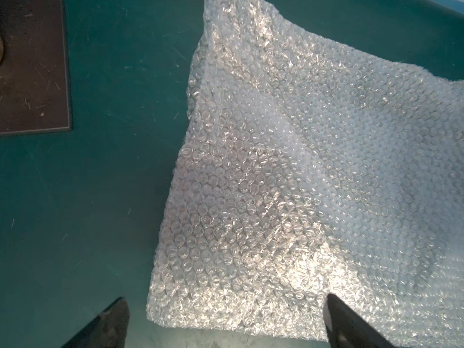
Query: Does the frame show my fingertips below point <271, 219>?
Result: yes
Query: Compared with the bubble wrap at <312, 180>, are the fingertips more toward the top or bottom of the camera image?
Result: bottom
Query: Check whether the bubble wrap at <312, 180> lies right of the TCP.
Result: yes
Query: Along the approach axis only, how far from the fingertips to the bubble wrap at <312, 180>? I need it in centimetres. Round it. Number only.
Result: 10
